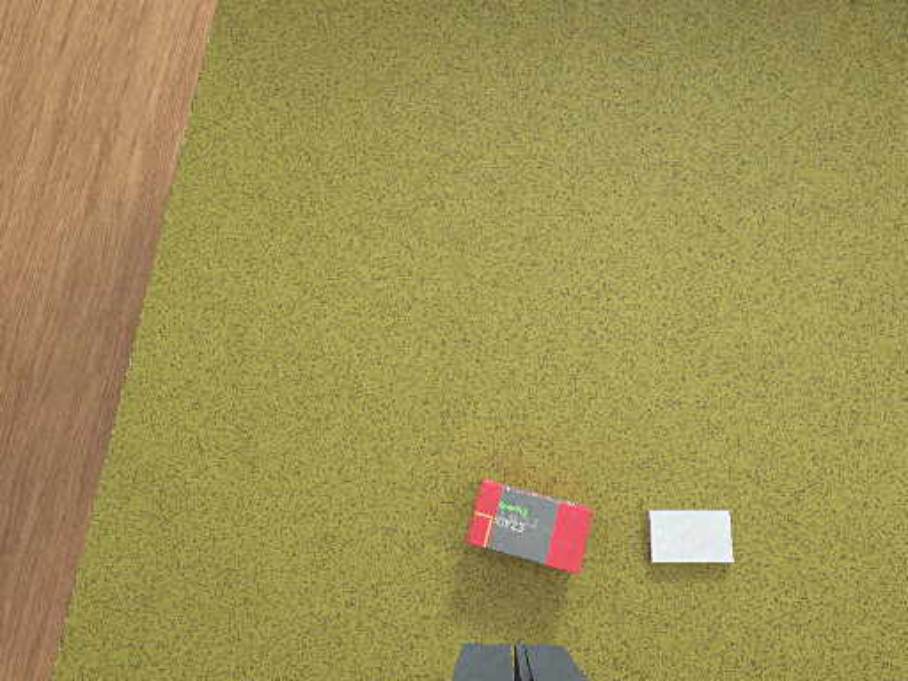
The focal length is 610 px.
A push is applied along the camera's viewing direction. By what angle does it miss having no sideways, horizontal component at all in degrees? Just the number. 11
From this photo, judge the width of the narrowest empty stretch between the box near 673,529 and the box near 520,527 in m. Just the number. 0.041
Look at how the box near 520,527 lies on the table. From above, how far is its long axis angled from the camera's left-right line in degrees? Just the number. 15
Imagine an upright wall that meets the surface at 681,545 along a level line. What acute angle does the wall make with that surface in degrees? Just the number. 90
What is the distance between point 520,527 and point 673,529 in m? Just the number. 0.108
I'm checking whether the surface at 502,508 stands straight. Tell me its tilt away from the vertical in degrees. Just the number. 90
